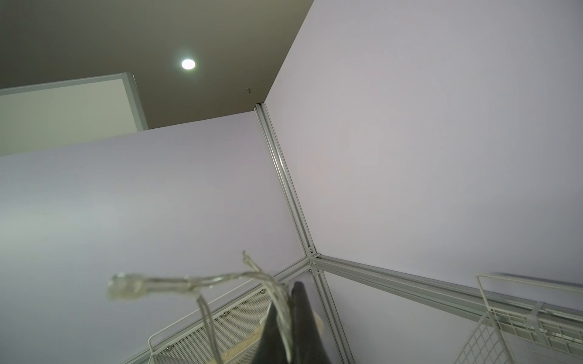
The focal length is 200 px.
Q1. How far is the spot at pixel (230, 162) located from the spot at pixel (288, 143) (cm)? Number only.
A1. 20.1

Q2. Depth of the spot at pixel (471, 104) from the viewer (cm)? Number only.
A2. 24.6

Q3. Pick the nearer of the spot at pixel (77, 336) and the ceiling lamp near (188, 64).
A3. spot at pixel (77, 336)

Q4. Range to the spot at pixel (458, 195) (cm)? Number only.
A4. 28.3

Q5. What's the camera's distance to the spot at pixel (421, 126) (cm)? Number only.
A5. 30.2

